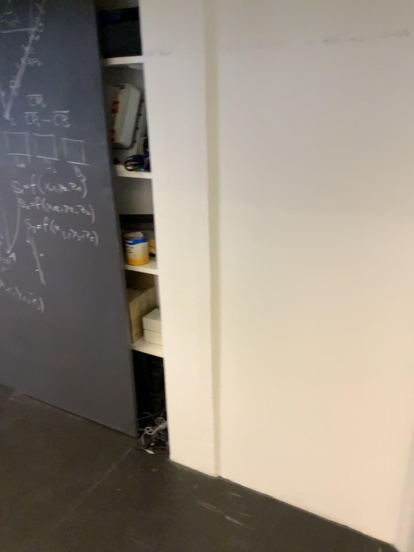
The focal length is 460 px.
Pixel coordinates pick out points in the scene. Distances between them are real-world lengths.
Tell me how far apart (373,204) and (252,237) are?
1.30ft

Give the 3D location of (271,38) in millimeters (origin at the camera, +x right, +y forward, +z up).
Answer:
(183, 1278, 646)

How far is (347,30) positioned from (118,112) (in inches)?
37.1

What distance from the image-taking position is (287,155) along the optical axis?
137 cm

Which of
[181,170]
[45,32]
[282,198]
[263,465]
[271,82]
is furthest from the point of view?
[263,465]

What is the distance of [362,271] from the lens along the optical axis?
1378mm

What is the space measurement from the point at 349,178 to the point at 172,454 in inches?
55.9

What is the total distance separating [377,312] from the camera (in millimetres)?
1396

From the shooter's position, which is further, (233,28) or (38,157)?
(38,157)

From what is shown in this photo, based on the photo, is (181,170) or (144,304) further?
(144,304)

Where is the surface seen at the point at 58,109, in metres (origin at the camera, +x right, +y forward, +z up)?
(-0.57, 1.77, 0.62)

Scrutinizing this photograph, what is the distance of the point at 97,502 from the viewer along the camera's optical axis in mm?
1848

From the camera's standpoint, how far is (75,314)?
2.12 meters

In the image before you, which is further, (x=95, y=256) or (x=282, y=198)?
(x=95, y=256)

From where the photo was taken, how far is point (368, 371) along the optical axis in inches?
58.0

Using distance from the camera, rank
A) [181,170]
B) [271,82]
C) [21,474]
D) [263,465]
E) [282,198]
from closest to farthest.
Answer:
[271,82] → [282,198] → [181,170] → [263,465] → [21,474]

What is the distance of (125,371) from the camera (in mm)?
2098

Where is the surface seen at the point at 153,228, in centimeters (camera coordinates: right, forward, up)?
(-22, 192, 17)

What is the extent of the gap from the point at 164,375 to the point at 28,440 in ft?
2.74

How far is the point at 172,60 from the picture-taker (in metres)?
1.42

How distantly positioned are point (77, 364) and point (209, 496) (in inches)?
34.5

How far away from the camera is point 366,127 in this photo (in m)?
1.24

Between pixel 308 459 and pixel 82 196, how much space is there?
135 centimetres
